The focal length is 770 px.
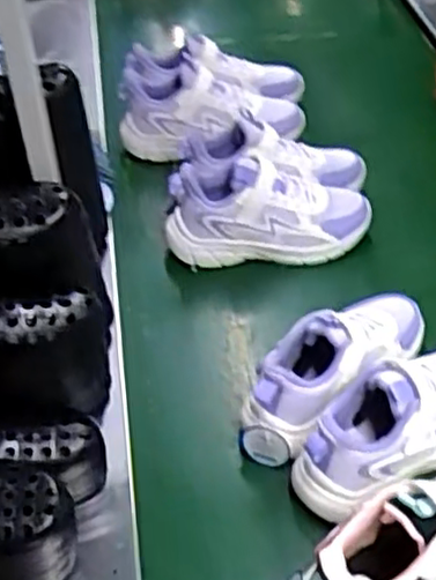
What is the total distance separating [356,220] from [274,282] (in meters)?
0.123

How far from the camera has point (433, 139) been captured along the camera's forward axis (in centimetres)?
108.4

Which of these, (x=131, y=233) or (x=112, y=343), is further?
(x=131, y=233)

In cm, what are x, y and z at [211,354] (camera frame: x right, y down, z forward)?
(-0.7, 6.8, 82.1)

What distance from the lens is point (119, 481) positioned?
0.699 meters

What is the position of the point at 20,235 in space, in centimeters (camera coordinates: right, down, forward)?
(-16.2, -4.5, 64.8)

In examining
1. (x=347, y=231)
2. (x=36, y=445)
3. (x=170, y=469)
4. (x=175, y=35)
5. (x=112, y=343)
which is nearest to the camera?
(x=36, y=445)

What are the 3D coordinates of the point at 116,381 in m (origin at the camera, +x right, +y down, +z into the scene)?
(-0.099, 0.090, 0.761)

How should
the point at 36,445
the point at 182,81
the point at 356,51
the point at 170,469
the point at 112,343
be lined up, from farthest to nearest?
the point at 356,51
the point at 182,81
the point at 112,343
the point at 170,469
the point at 36,445

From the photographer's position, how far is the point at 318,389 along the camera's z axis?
2.244ft

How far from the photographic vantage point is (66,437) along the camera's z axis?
0.633 m

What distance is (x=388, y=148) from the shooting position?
1063 millimetres

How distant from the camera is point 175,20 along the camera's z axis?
1.585 meters

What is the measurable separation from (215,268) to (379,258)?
0.682 feet

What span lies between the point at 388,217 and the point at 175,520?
0.503m

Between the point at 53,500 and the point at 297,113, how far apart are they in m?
0.694

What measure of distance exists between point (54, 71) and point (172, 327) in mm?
299

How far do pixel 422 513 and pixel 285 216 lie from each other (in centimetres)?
42.2

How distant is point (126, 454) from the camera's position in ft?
2.350

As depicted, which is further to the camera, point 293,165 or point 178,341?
point 293,165

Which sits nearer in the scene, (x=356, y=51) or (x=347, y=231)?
(x=347, y=231)

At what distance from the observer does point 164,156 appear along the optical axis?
107.5 centimetres

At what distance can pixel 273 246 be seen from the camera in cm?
90.1
